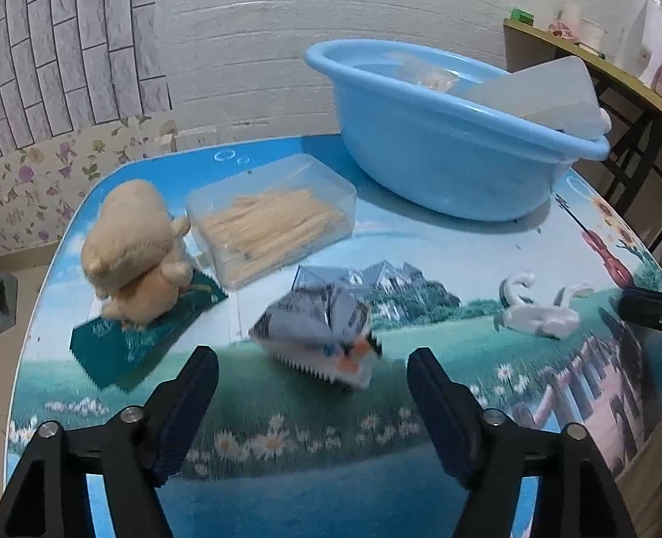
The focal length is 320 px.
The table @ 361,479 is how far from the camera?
Around 104 millimetres
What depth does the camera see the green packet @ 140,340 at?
Around 119 millimetres
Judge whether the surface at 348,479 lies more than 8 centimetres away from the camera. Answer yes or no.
Yes
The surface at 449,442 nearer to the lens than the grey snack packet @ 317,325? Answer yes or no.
Yes
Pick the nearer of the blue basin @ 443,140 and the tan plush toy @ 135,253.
The tan plush toy
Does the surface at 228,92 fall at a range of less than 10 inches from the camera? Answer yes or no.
No
